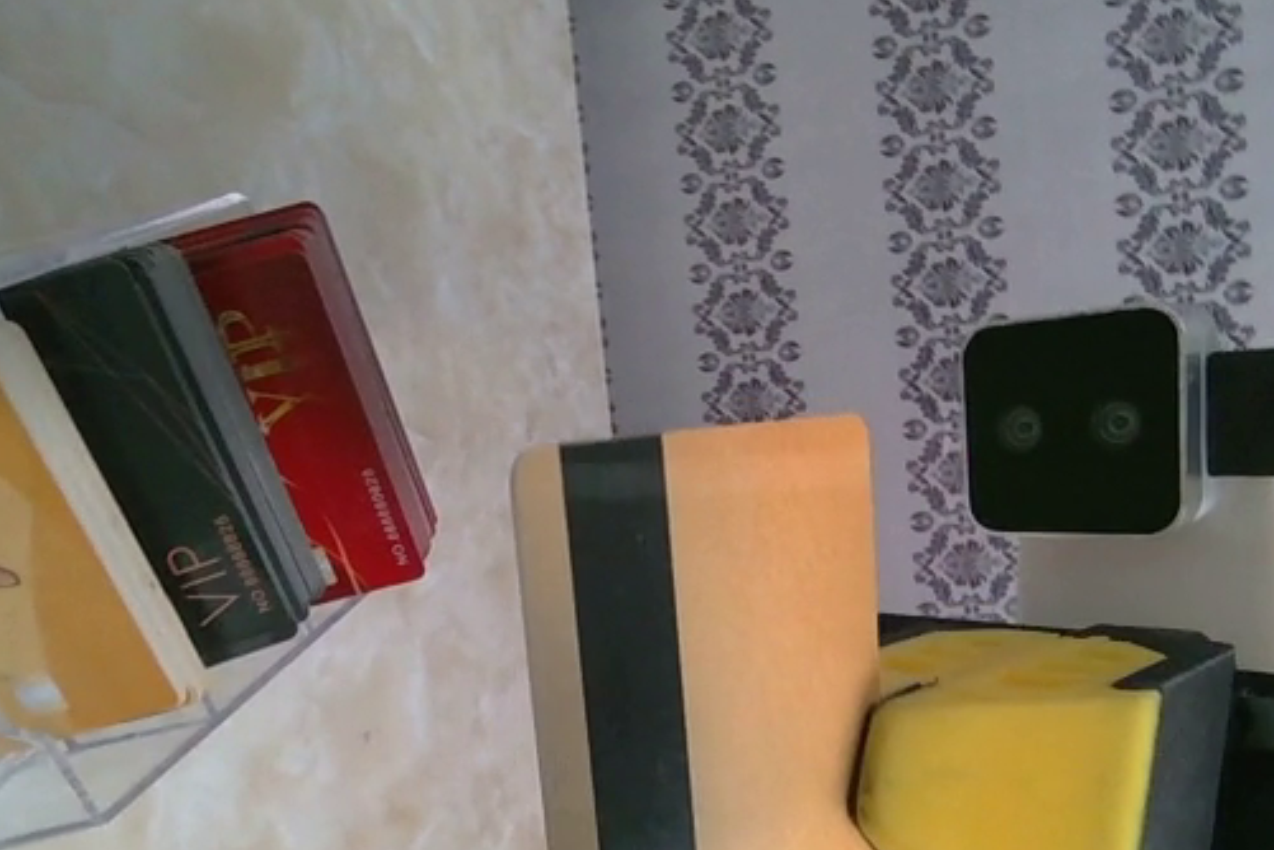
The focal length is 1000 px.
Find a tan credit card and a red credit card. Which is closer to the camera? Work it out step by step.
Tan credit card: at (695, 563), depth ~ 10.3 cm
Red credit card: at (265, 271), depth ~ 22.0 cm
Compare the depths: 10.3 < 22.0
Answer: tan credit card
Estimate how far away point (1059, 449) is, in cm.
18.6
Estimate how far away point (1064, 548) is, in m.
0.195
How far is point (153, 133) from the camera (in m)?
0.286
